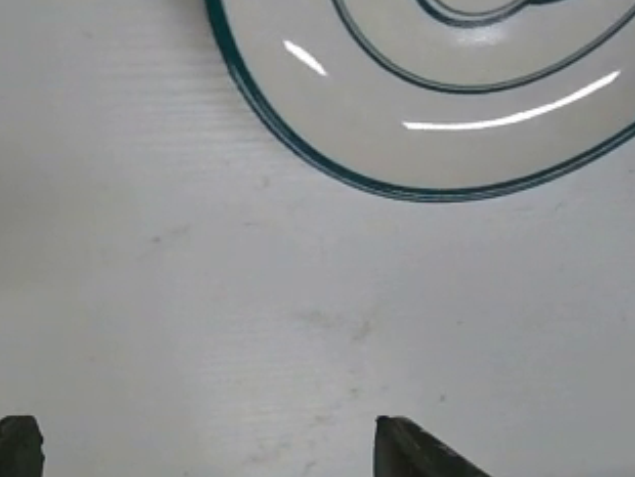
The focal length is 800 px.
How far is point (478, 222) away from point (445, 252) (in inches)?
0.63

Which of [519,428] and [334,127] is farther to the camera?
[519,428]

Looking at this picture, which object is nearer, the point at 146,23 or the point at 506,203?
the point at 146,23

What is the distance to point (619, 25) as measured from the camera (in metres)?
0.264

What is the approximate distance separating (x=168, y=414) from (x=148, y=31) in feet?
0.508

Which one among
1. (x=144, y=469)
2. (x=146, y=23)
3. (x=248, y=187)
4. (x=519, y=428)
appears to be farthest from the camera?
(x=519, y=428)

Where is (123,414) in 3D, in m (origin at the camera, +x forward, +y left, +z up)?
(0.305, 0.076, -0.069)

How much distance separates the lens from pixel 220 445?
0.332 metres

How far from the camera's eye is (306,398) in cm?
33.1

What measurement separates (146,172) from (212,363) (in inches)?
3.49

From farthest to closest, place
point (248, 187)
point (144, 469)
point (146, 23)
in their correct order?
1. point (144, 469)
2. point (248, 187)
3. point (146, 23)

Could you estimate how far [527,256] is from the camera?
1.050ft

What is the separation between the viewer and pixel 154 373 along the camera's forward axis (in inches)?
11.70

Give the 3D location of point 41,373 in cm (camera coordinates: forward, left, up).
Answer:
(28.0, 10.0, -4.9)

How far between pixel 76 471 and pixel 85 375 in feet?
0.184

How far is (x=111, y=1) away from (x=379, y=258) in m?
0.133

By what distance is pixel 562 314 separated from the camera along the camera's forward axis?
1.137ft

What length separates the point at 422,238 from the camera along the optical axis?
0.980 ft

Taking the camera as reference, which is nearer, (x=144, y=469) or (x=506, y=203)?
(x=506, y=203)

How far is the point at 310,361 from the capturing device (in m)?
0.319

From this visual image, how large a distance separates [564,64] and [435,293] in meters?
0.096

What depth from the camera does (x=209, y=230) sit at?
0.877 ft

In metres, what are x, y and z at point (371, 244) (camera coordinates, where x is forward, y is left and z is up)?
(0.292, -0.019, -0.003)
